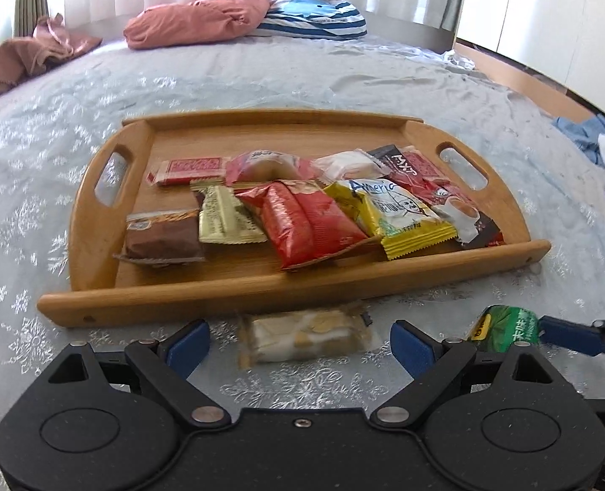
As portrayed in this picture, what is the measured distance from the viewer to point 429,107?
515 millimetres

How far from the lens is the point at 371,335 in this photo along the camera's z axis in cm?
16.8

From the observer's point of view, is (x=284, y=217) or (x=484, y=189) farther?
(x=484, y=189)

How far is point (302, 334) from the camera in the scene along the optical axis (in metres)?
0.150

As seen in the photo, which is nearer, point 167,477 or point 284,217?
point 167,477

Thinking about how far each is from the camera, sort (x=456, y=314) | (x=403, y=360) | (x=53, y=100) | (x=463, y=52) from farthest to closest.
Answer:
(x=463, y=52)
(x=53, y=100)
(x=456, y=314)
(x=403, y=360)

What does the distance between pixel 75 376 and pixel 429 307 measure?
188 mm

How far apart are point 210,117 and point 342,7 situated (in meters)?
1.153

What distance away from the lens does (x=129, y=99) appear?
0.399m

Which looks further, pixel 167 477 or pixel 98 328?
pixel 98 328

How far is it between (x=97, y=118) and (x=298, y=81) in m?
0.346

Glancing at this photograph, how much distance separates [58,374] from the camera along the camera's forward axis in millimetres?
65

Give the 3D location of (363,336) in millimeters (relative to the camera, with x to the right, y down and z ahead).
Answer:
(33, 50, 164)

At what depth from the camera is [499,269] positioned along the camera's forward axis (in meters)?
0.207

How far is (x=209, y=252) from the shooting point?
18.8 cm

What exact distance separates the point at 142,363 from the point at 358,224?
0.522 feet

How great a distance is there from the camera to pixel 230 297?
0.153 meters

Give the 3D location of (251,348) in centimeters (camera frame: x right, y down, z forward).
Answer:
(-2.4, 5.0, 14.5)

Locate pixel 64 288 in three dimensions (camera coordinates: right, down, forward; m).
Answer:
(-0.153, 0.028, 0.158)

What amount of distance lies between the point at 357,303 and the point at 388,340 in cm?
2.8

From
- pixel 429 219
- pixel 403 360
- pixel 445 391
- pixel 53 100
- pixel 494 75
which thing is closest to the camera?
pixel 445 391

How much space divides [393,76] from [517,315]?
27.87 inches

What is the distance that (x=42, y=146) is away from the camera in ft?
0.930
